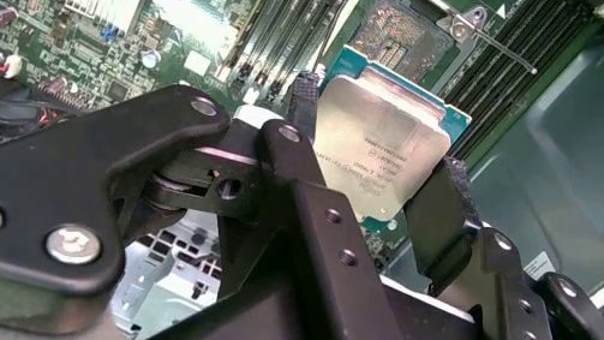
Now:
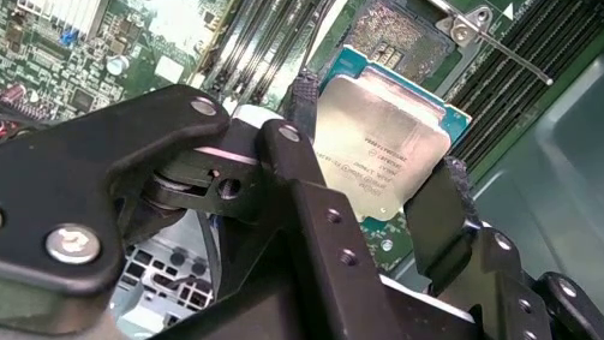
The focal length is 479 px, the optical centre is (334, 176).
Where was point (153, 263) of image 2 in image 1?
[176, 242]
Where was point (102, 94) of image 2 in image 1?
[136, 85]
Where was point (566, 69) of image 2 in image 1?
[553, 62]
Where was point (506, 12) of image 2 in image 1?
[499, 12]
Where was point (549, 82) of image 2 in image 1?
[537, 74]
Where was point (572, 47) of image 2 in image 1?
[558, 43]
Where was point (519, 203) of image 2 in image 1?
[511, 182]
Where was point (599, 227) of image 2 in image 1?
[579, 198]
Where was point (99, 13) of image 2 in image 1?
[136, 13]
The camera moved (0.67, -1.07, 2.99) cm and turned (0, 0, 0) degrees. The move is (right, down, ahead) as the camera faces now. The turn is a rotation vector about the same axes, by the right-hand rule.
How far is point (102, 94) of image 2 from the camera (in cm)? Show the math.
Same point in image 1: (136, 85)
Lens distortion: small
Without the rotation = (136, 85) rotated by (0, 0, 0) degrees = (136, 85)
Disparity in x = 136 - 102 = 34 px
Pixels from centre = 136 - 334 = -198 px
Depth = (focal length * move right - pixels from centre * move ahead) / disparity = (479 * 0.67 - (-198) * 2.99) / 34 = (320.93 - (-592.02)) / 34 = 912.95 / 34 = 26.9 cm
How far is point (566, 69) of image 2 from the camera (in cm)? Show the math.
Same point in image 1: (553, 62)
Lens distortion: small
Without the rotation = (553, 62) rotated by (0, 0, 0) degrees = (553, 62)
Disparity in x = 553 - 566 = -13 px
Pixels from centre = 553 - 334 = 219 px
Depth = (focal length * move right - pixels from centre * move ahead) / disparity = (479 * 0.67 - 219 * 2.99) / (-13) = (320.93 - 654.81) / (-13) = -333.88 / (-13) = 25.7 cm
